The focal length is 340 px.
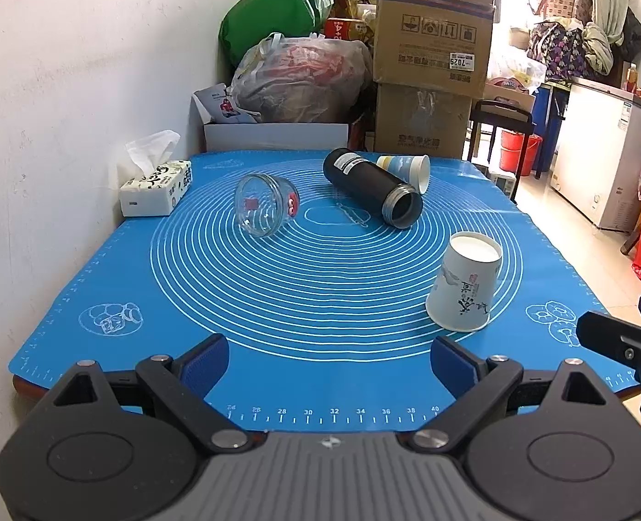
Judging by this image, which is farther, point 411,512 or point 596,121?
point 596,121

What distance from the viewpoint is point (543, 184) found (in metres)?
2.081

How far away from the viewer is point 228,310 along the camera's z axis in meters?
0.331

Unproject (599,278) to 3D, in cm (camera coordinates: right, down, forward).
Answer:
(124.6, 8.3, 115.9)

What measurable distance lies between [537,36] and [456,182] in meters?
2.245

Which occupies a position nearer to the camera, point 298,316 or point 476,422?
point 476,422

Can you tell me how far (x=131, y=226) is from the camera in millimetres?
476

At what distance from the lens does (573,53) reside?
152.7 centimetres

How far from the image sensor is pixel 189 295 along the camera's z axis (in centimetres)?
34.8

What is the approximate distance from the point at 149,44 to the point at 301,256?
508 mm

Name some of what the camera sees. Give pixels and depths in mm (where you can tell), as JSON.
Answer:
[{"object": "glass jar", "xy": [264, 204]}, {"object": "tissue box", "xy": [155, 186], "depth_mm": 475}, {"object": "black flask", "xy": [373, 186], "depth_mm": 472}, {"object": "blue mat", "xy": [320, 278], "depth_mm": 377}, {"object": "blue-striped paper cup", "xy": [406, 170]}]

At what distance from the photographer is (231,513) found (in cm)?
4.1

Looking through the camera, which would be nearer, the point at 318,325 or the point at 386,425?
the point at 386,425

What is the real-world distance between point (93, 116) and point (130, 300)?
289 mm

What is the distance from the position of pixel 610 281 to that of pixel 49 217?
1852mm

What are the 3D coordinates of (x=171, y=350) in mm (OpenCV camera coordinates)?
(-135, 81, 282)

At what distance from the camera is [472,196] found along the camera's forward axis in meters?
0.591

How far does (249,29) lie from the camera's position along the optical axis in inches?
31.18
